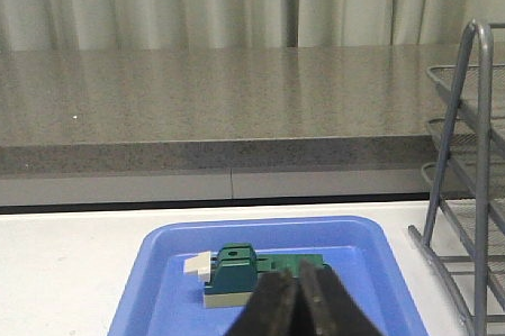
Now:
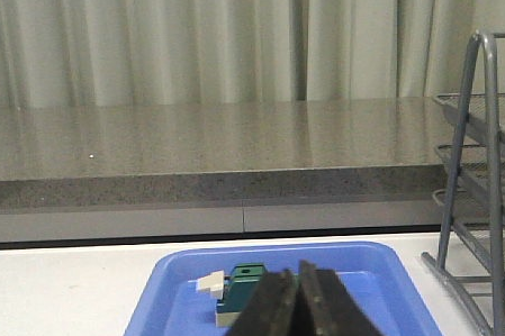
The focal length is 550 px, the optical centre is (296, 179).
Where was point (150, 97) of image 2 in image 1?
[134, 41]
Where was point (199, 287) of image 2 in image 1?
[187, 269]
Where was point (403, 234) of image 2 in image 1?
[390, 202]
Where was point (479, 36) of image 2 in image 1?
[475, 26]
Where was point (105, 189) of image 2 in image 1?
[89, 156]
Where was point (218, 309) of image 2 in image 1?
[206, 291]
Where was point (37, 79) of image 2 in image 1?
[16, 20]
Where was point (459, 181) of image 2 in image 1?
[448, 164]
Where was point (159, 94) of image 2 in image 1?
[144, 39]
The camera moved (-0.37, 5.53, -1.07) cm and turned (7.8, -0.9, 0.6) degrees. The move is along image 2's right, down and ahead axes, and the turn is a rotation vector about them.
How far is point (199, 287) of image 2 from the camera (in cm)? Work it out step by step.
Match in image 1: (187, 269)
Lens distortion: small
Corrected for the turn = (187, 269) rotated by (-7.8, 0.9, -0.6) degrees = (194, 349)
Disparity in y = 349 - 287 = 62 px
Pixels from centre = 349 - 179 = 170 px
Depth = (focal length * move down - pixels from centre * move ahead) / disparity = (550 * 5.53 - 170 * (-1.07)) / 62 = (3041.5 - (-181.9)) / 62 = 3223.4 / 62 = 52.0 cm
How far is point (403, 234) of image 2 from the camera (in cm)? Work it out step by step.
Match in image 1: (390, 202)
Lens distortion: small
Corrected for the turn = (390, 202) rotated by (-7.8, 0.9, -0.6) degrees = (401, 277)
Disparity in y = 277 - 234 = 43 px
Pixels from centre = 277 - 179 = 98 px
Depth = (focal length * move down - pixels from centre * move ahead) / disparity = (550 * 5.53 - 98 * (-1.07)) / 43 = (3041.5 - (-104.86)) / 43 = 3146.36 / 43 = 73.2 cm
